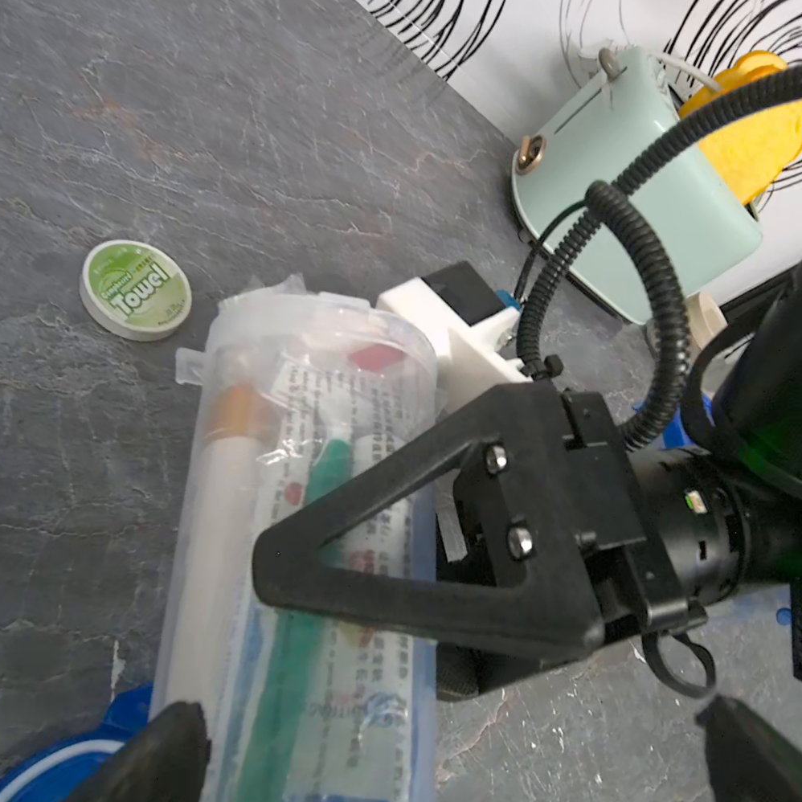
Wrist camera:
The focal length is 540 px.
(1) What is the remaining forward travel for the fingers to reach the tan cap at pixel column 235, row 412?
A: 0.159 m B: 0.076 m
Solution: B: 0.076 m
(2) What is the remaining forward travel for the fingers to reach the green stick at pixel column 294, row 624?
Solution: 0.028 m
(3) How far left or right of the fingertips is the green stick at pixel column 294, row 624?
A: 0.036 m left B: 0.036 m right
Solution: A: 0.036 m left
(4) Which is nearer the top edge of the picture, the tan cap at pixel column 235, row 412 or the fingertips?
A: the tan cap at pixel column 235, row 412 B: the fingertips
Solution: A: the tan cap at pixel column 235, row 412
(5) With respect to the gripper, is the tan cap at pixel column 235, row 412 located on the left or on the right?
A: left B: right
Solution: A: left
